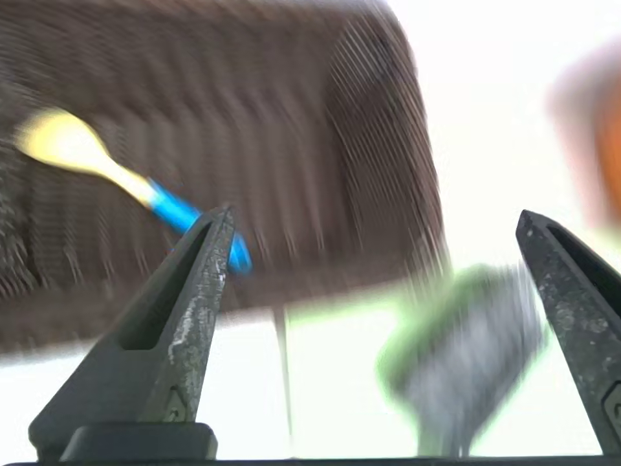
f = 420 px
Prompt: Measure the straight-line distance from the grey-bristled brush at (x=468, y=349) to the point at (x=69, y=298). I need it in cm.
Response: 28.8 centimetres

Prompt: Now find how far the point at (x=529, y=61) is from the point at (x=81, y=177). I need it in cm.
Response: 42.5 centimetres

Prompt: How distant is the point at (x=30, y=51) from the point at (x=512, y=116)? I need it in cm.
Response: 39.5 centimetres

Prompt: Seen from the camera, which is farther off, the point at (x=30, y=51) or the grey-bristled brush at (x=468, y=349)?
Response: the grey-bristled brush at (x=468, y=349)

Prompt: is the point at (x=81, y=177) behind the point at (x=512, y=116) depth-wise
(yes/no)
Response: no

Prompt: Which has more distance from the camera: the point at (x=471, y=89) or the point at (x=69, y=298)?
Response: the point at (x=471, y=89)

